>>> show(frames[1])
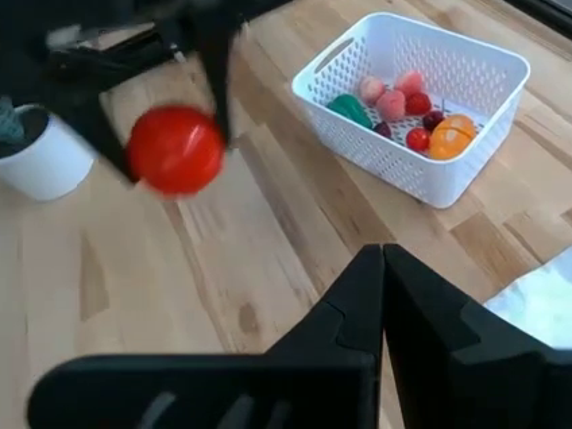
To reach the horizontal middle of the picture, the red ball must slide right.
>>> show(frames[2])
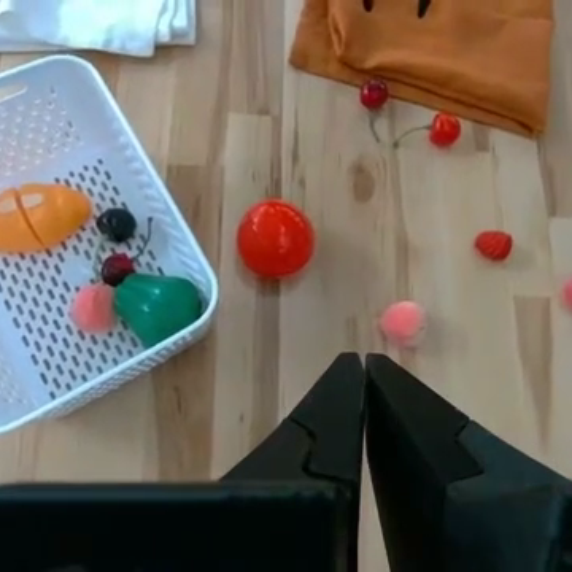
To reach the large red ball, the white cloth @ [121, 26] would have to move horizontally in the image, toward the right.
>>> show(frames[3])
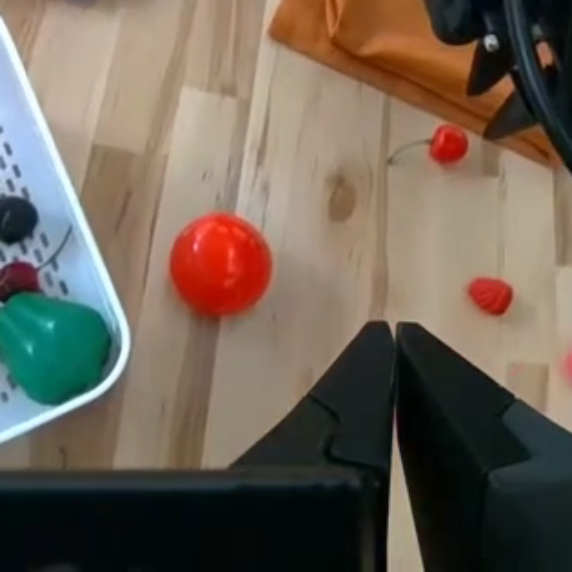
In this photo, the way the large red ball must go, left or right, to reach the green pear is left.
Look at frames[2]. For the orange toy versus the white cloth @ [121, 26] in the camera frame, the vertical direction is down.
